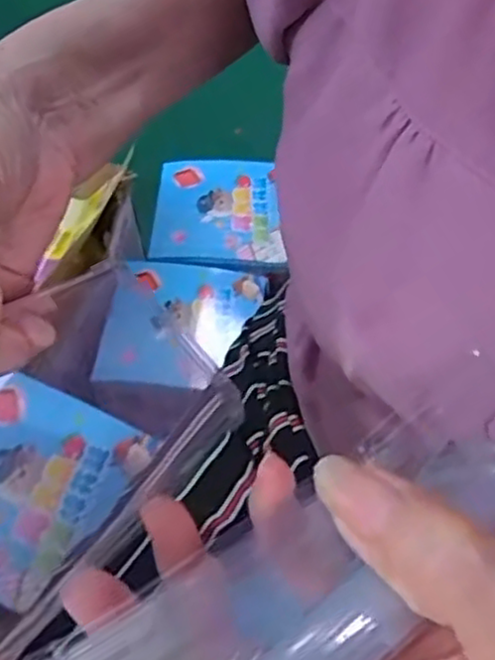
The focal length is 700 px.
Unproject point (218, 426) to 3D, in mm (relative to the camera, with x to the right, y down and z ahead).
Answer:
(-19, 57, 460)

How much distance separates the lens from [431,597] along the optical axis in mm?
155

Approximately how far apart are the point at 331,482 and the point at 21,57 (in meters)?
0.184

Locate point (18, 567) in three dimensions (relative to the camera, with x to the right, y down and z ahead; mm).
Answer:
(-161, 161, 518)

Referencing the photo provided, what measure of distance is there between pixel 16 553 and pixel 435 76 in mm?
445

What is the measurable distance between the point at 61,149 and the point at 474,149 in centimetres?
14.8

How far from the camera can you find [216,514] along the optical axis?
0.433 m

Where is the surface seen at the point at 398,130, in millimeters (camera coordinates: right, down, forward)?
(53, -71, 238)

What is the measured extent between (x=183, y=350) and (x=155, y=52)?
47.3 cm

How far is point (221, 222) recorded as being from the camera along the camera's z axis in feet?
2.644

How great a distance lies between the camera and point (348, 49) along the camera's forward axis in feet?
0.847

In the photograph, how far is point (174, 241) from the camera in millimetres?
795

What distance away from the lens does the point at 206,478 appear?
0.446m

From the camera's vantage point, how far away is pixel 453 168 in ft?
0.760

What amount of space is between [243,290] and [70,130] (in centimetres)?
52.1

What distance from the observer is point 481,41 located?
201mm

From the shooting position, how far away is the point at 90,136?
0.875 ft
